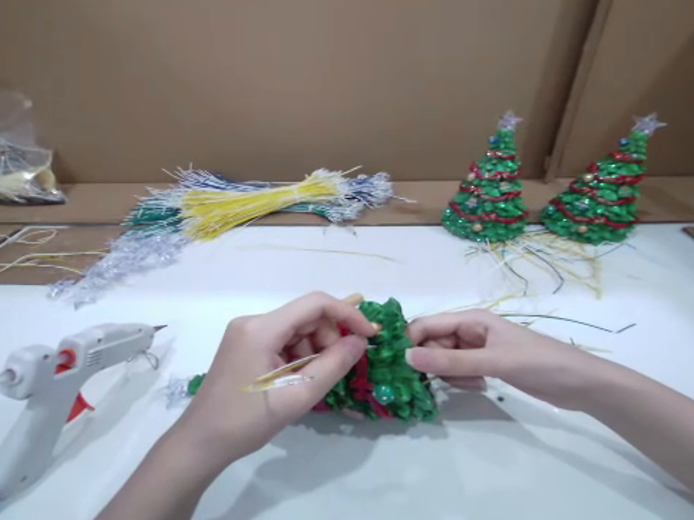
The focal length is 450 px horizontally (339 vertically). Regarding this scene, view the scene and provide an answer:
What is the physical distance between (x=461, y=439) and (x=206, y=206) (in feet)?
1.40

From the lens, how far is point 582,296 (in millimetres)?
472

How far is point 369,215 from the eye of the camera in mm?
607

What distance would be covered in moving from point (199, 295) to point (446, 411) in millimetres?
261

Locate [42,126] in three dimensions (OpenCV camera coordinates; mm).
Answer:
(-479, -274, 633)

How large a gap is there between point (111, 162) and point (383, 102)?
459 millimetres

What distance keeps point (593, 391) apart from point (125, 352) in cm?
30.5

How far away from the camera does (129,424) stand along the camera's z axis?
341 millimetres

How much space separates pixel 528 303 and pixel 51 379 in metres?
0.40

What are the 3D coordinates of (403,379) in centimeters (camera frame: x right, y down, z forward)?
(3.2, 9.2, 29.4)

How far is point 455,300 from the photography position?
1.502 ft

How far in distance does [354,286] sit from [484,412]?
18.4 centimetres

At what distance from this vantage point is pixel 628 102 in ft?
2.16

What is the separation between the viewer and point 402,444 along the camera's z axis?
0.33 meters

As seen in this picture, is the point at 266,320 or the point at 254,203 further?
the point at 254,203

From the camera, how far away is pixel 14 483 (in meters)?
0.28

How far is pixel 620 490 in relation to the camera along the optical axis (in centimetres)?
31.0

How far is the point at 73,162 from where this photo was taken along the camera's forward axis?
0.69 m

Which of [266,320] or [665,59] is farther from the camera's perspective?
[665,59]

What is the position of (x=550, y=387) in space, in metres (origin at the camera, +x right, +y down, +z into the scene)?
(0.115, 0.094, 0.290)
